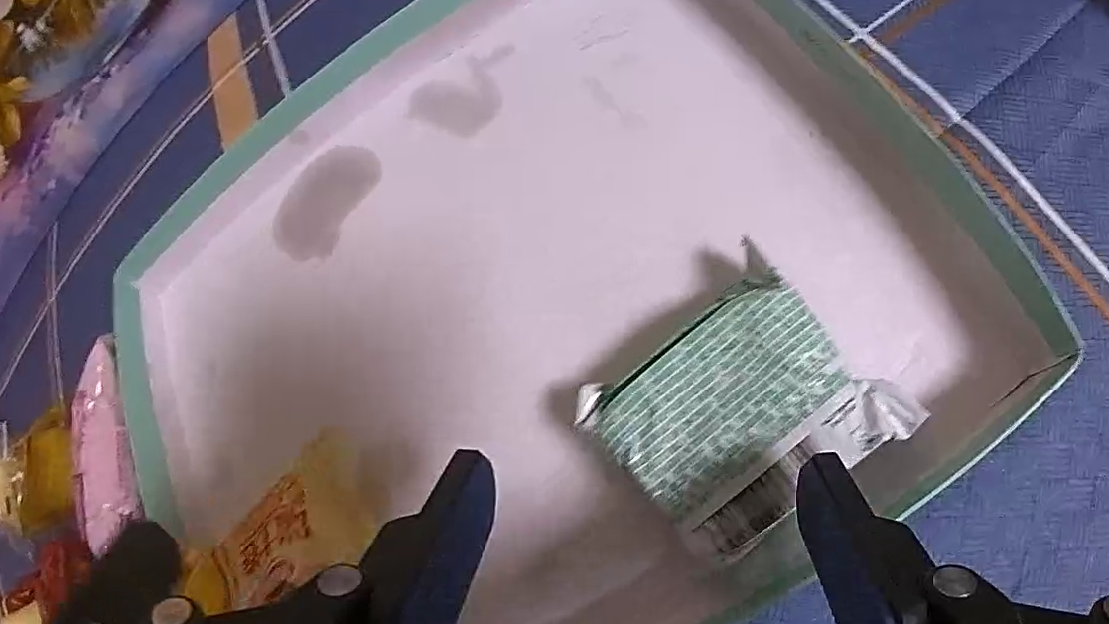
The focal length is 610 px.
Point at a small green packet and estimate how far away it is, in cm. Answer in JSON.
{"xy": [720, 417], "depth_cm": 14.2}
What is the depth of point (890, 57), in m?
0.193
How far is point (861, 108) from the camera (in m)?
0.172
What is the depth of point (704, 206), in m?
0.188
